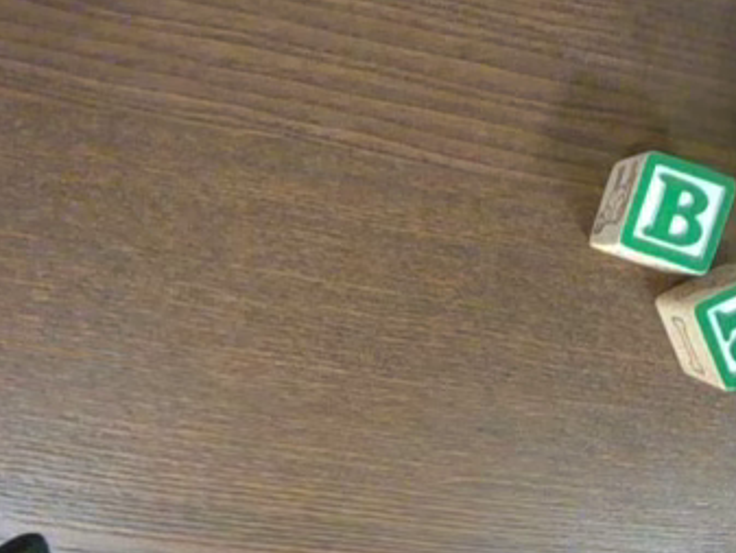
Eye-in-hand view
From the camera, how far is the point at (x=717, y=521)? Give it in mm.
243
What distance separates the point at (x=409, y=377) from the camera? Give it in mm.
243
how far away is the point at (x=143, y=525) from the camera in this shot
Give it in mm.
248
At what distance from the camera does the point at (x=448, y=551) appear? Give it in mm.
245
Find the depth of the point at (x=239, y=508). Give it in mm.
247
